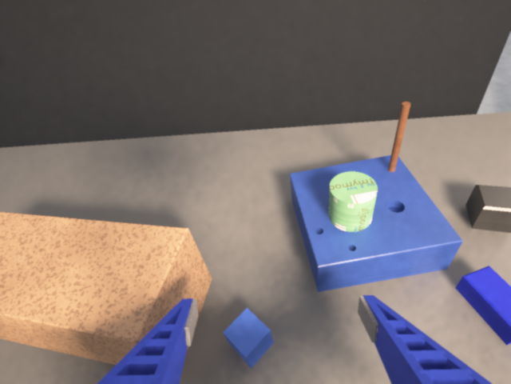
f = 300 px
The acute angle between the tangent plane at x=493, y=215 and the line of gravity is 0 deg.
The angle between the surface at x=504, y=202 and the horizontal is 0 deg.
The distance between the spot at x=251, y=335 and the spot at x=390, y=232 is 109 mm.
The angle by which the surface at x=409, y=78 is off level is 90 deg.
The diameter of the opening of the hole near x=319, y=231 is 6 mm.
